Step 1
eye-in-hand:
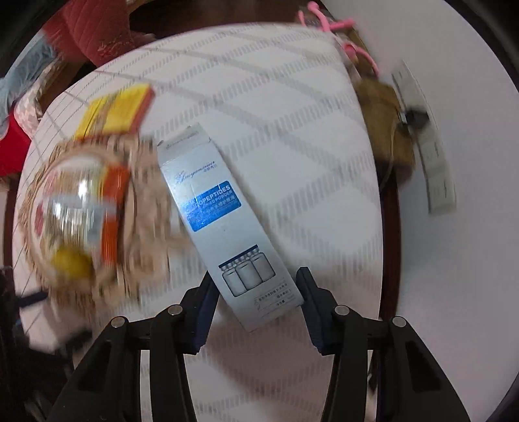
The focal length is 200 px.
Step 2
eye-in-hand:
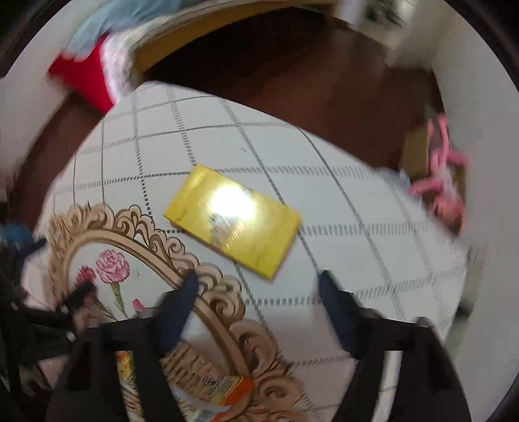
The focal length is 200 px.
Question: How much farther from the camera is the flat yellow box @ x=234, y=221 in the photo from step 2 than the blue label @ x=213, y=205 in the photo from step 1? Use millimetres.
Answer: 52 mm

